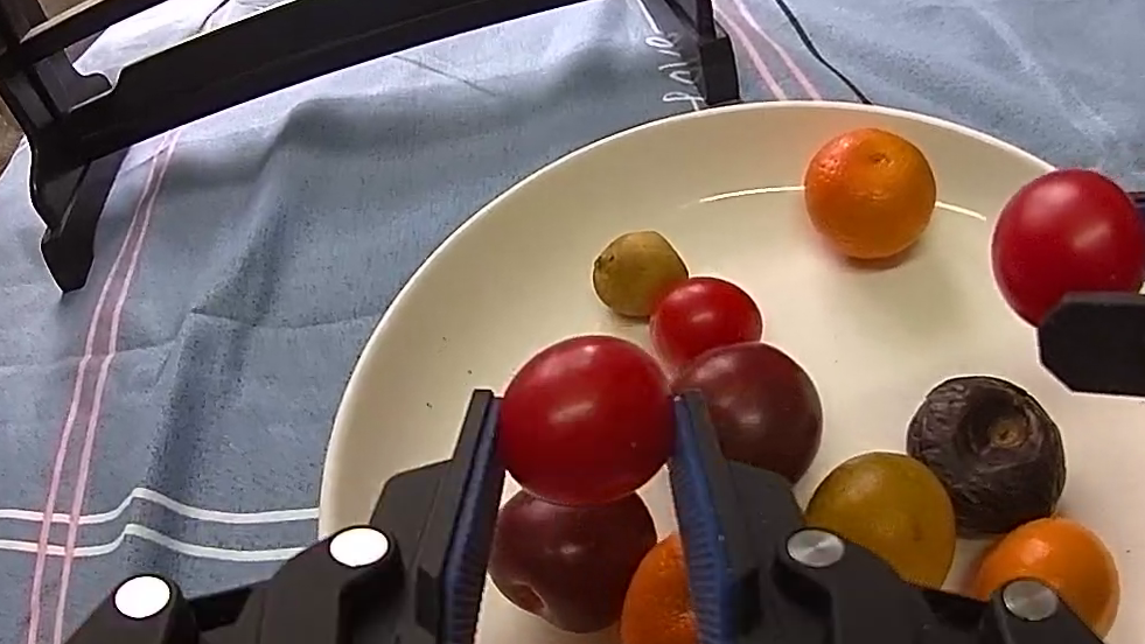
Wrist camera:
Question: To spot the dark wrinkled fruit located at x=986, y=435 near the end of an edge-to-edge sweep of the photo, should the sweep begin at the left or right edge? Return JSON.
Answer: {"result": "left"}

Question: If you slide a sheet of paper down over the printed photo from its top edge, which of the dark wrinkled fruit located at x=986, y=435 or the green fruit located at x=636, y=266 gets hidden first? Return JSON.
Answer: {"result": "the green fruit"}

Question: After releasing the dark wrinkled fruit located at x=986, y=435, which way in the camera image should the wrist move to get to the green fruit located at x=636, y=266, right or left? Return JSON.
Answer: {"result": "left"}

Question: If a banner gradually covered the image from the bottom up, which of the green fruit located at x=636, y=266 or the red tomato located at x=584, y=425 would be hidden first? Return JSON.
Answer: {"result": "the red tomato"}

